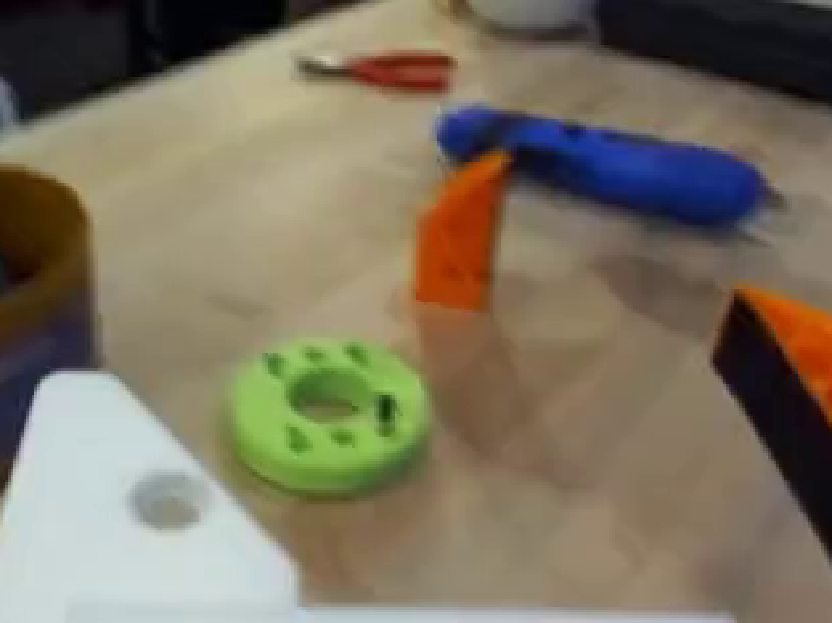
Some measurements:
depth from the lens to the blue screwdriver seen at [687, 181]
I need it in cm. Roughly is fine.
57cm
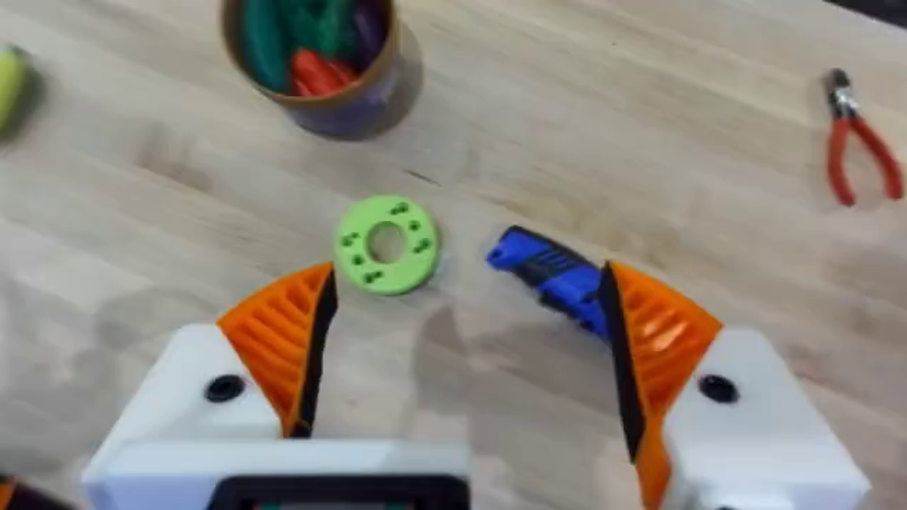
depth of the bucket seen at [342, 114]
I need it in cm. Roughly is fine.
42cm
